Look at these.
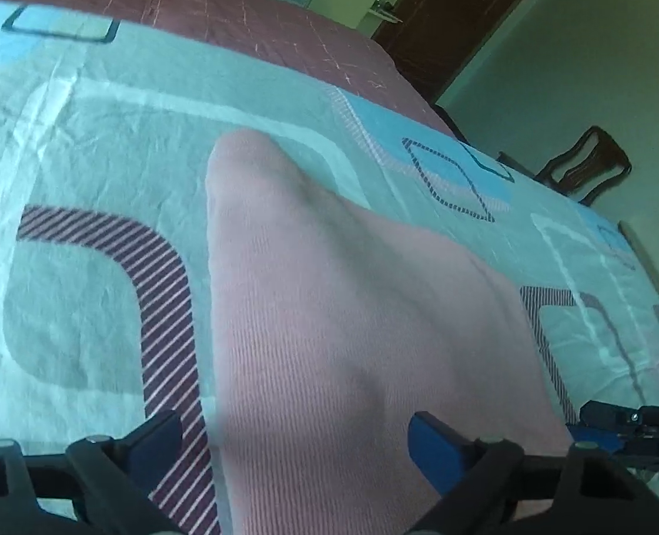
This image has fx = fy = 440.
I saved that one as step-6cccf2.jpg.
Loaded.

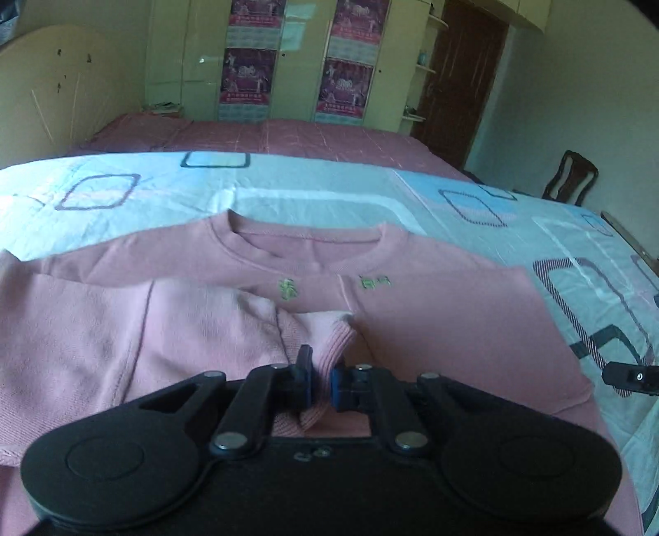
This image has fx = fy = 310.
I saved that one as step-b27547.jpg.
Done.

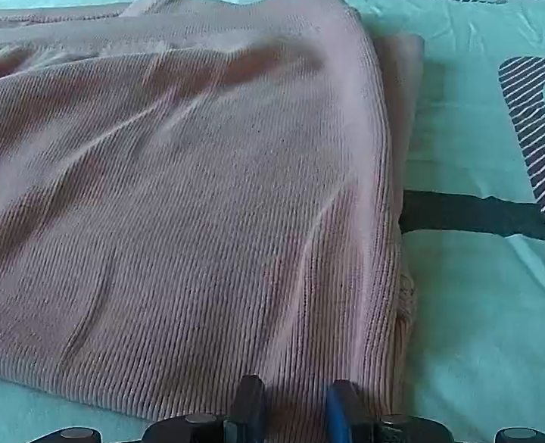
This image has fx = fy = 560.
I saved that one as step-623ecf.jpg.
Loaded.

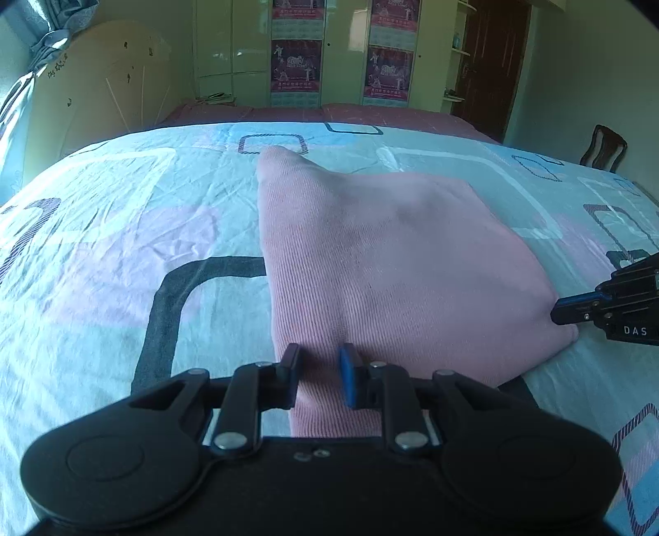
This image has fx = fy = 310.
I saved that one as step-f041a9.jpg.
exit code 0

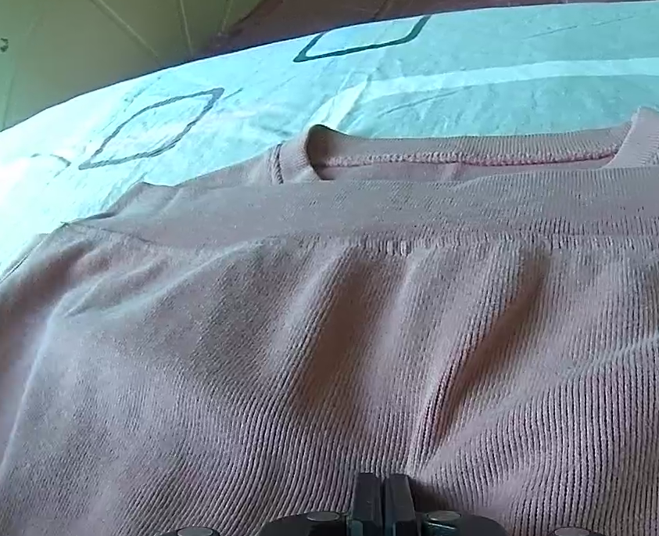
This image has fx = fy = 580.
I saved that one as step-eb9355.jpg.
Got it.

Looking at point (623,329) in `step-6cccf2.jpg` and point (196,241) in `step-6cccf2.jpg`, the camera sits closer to point (196,241) in `step-6cccf2.jpg`.
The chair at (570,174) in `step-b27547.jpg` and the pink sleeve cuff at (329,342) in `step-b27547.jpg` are 110.3 in apart.
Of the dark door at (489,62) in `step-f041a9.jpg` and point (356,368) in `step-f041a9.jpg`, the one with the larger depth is the dark door at (489,62) in `step-f041a9.jpg`.
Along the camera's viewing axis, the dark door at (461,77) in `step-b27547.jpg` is 96.7 in out.
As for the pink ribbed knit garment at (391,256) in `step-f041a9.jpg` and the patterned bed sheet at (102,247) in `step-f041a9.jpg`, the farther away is the patterned bed sheet.
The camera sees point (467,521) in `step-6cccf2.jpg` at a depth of 2.5 in.
